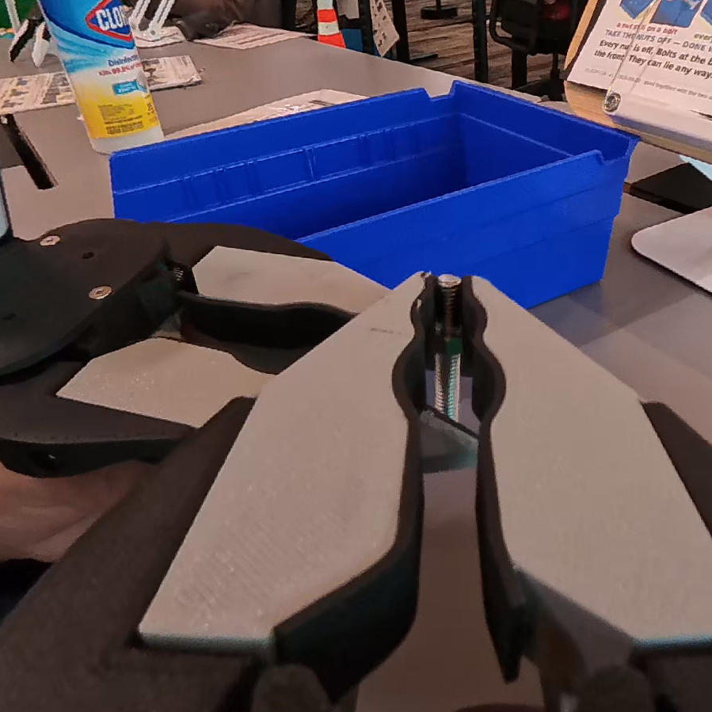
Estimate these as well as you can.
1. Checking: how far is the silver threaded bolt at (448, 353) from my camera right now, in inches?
About 5.2 inches.
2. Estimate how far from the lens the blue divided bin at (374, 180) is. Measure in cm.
Roughly 52.9 centimetres from the viewpoint.
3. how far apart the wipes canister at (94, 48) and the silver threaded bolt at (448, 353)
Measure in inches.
Just about 30.1 inches.
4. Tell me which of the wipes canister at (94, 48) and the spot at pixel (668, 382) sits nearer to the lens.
the spot at pixel (668, 382)
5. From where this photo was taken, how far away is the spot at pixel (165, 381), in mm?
Maybe 162 millimetres.
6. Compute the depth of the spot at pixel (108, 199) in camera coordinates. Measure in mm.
Depth: 688 millimetres.
